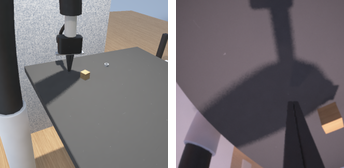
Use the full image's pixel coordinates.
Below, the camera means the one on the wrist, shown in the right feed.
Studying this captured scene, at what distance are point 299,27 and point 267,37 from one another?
0.029 m

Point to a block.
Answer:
(330, 118)

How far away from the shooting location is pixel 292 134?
0.289 ft

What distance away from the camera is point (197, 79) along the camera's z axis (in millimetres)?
137

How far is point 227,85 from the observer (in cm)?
13.9

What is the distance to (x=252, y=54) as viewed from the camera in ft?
0.366

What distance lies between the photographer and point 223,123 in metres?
0.190

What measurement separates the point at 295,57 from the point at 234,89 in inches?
3.06

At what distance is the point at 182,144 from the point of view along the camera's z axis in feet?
1.314

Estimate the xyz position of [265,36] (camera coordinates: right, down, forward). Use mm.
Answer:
(4, -41, 100)

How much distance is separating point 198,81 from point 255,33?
0.302ft

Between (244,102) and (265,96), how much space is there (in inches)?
1.15

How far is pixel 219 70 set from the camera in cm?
12.6

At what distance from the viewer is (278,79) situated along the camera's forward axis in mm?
126

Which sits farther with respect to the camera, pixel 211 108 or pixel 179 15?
pixel 211 108

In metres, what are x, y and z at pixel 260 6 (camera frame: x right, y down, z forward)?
(-0.002, -0.061, 0.084)

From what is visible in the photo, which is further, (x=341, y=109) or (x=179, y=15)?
(x=341, y=109)
